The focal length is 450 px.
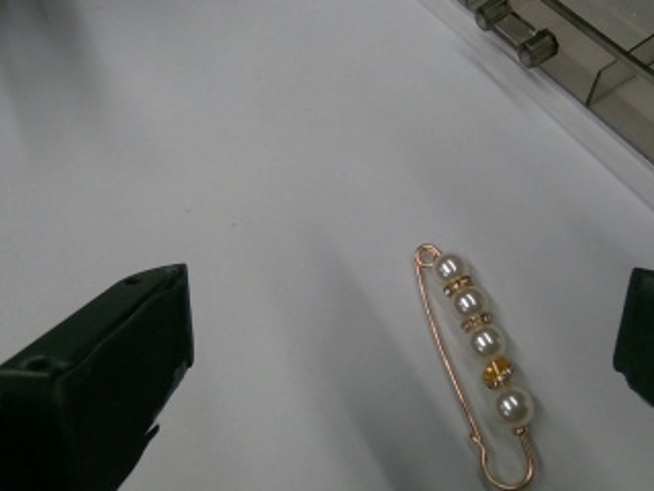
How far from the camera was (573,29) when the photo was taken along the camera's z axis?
0.457ft

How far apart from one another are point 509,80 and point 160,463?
185 mm

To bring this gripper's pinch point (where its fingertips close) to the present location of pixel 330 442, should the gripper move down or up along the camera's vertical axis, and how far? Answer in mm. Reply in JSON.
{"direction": "down", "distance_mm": 53}

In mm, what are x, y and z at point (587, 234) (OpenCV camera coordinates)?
(85, -4, 139)

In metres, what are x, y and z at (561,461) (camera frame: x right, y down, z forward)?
(0.064, 0.059, 0.117)

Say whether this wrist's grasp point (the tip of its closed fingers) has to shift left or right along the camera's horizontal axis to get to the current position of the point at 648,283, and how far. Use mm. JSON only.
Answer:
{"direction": "right", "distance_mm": 40}

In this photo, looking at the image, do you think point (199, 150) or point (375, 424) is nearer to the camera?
point (375, 424)

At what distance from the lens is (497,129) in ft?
0.532

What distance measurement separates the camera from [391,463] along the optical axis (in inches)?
5.04

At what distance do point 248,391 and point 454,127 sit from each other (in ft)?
0.396

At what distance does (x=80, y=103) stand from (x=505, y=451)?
0.783ft

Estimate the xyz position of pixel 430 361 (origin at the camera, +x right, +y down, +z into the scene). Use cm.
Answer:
(3.2, 3.6, 13.6)

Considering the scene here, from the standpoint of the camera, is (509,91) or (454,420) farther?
(509,91)

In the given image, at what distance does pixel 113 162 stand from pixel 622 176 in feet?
0.673

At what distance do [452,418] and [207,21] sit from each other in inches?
8.49

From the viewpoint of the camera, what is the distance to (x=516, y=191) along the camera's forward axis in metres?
0.151

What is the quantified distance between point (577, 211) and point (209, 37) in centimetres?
18.6

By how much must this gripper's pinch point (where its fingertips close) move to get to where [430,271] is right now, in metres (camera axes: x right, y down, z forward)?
(0.018, 0.002, 0.036)

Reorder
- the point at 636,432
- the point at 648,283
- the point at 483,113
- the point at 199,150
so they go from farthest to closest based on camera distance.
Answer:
the point at 199,150 → the point at 483,113 → the point at 636,432 → the point at 648,283

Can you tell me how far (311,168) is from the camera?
0.177m

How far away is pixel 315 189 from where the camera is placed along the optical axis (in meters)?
0.172

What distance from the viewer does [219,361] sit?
154 mm

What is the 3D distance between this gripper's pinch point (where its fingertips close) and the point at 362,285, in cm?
4.1

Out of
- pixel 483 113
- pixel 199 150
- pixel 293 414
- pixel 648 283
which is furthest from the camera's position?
pixel 199 150

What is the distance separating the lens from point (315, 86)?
0.193 metres

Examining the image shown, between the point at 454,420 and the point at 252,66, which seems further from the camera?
the point at 252,66

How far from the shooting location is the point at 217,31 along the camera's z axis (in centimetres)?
22.3
